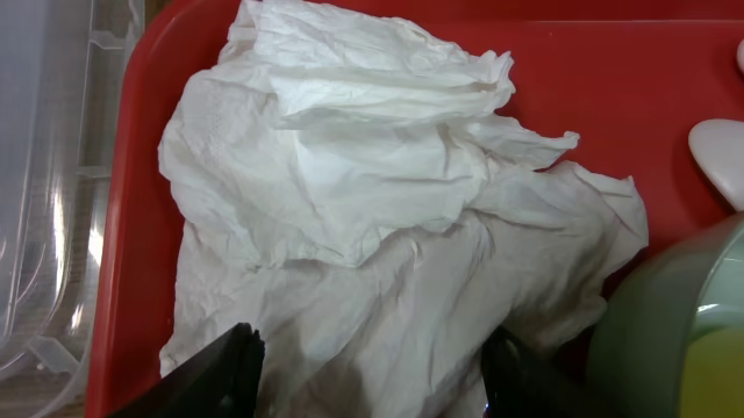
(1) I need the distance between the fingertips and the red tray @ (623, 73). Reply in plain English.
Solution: The red tray @ (623, 73) is located 132 mm from the end effector's fingertips.
